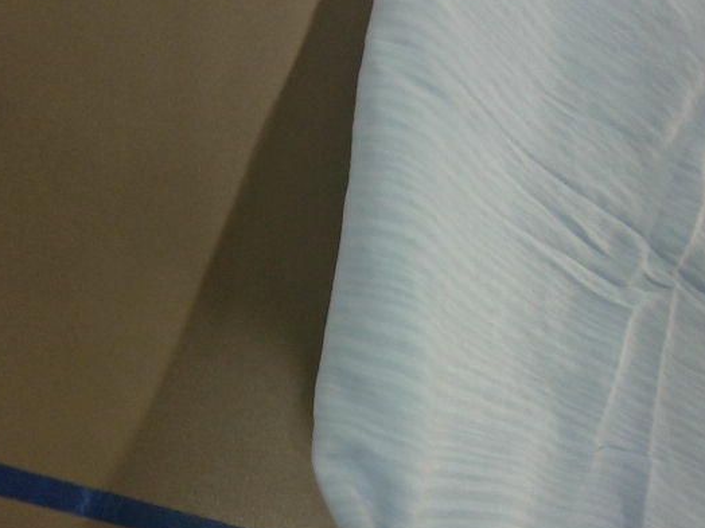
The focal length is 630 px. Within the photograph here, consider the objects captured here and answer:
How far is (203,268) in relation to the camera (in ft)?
0.665

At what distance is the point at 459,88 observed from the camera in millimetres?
227

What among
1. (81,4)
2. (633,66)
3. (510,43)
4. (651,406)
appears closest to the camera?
(81,4)

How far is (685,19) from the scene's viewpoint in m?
0.265

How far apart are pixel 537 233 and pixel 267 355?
4.55 inches

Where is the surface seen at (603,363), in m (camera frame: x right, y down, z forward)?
(0.105, 0.042, 0.268)

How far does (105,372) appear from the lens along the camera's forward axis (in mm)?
195

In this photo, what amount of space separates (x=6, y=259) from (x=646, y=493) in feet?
0.911

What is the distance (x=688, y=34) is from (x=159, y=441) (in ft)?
0.865

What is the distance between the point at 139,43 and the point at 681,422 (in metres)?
0.275

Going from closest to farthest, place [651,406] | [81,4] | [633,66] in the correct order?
[81,4]
[633,66]
[651,406]

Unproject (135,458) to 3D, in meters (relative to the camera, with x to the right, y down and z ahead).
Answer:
(-0.071, 0.063, 0.201)

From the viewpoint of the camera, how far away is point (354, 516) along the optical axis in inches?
6.06

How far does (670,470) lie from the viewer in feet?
0.954

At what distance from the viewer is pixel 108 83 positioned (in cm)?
18.7

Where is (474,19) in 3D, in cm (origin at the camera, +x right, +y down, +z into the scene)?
(4.4, -8.8, 22.7)

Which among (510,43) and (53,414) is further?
(510,43)

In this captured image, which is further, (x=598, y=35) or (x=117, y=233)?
(x=598, y=35)

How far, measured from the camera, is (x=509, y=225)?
242 mm

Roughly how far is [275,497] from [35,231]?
0.119 metres

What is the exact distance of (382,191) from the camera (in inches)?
7.95

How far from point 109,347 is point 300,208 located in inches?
3.00

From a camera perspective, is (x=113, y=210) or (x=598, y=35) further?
(x=598, y=35)
